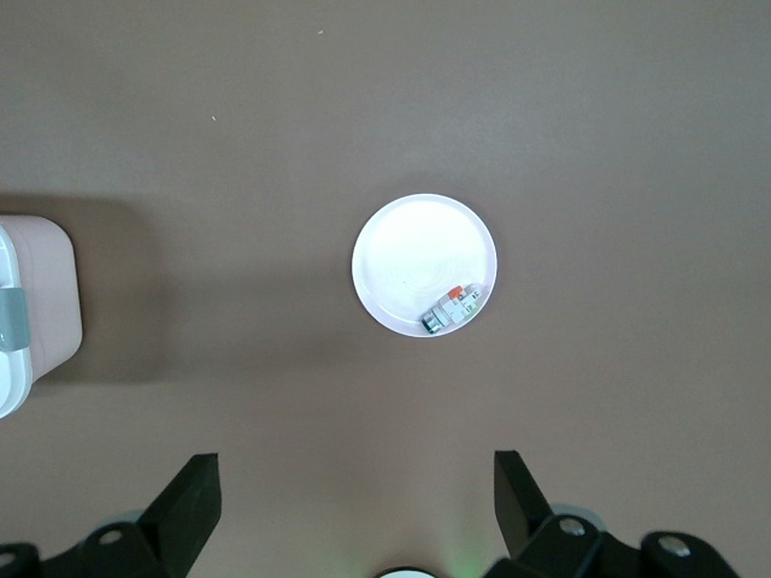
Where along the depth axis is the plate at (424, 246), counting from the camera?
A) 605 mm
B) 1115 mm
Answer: A
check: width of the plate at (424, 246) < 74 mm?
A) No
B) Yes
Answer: A
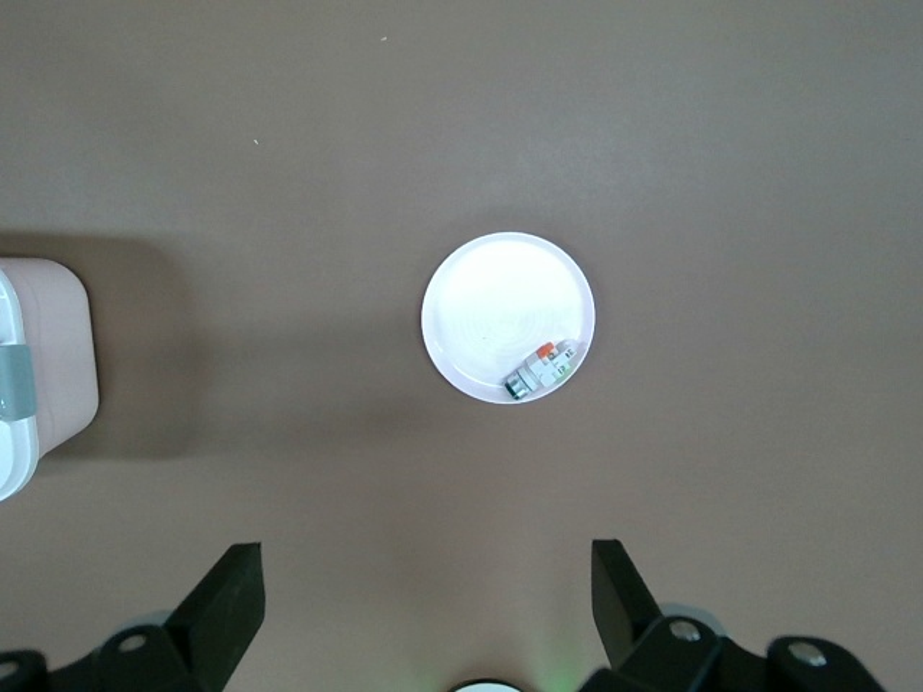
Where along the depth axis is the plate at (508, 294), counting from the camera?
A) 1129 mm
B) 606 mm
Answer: B
